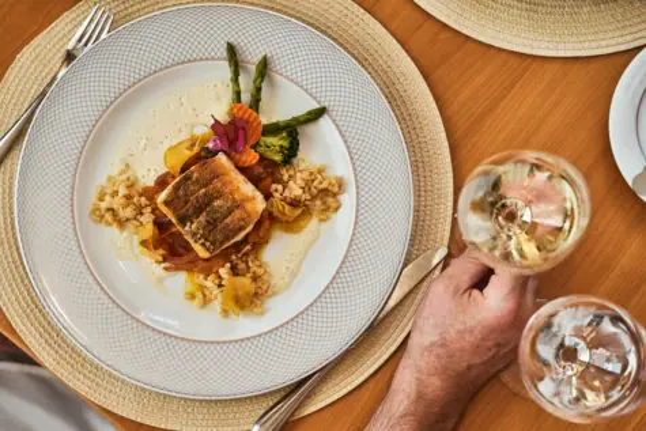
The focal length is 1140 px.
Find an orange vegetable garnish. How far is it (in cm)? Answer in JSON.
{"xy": [250, 123], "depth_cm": 83.1}
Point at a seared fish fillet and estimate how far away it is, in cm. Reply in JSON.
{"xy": [212, 205], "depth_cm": 85.0}
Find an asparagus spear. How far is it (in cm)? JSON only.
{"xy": [293, 121], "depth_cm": 82.9}
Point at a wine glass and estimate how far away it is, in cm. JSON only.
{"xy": [524, 211], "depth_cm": 76.8}
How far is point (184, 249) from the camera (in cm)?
86.5
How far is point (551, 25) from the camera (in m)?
0.833
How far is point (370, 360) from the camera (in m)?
0.822
